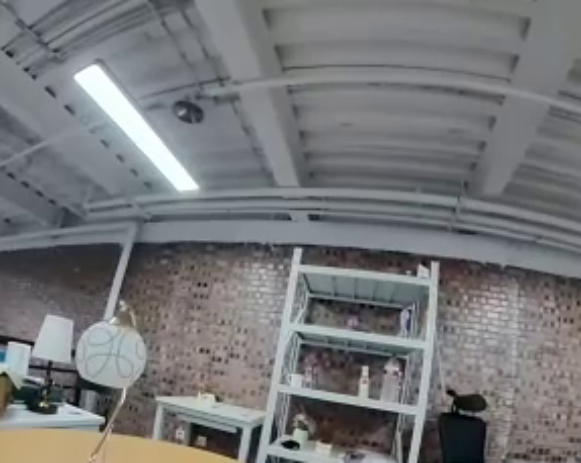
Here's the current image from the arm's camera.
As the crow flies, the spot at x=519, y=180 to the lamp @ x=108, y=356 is 3.120 m.
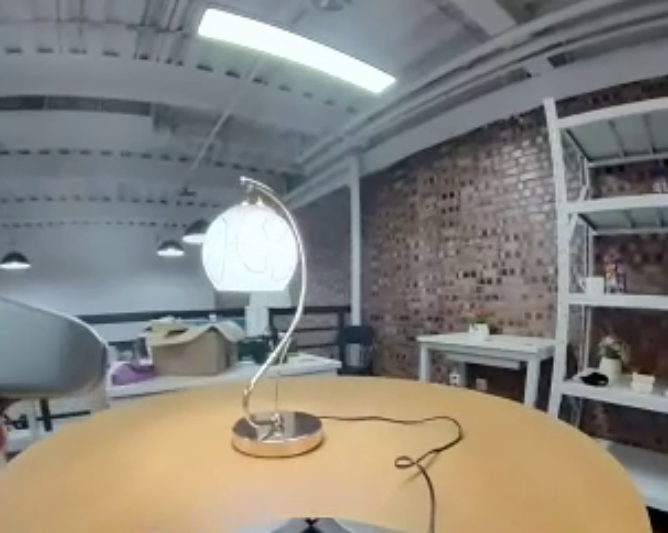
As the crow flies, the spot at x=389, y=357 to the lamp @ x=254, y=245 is 2.944 m.
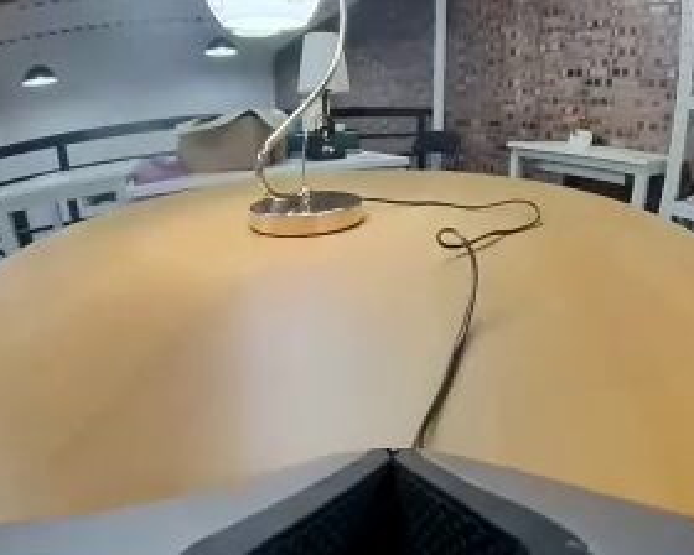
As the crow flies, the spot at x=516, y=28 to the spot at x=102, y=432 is 3.034 m.
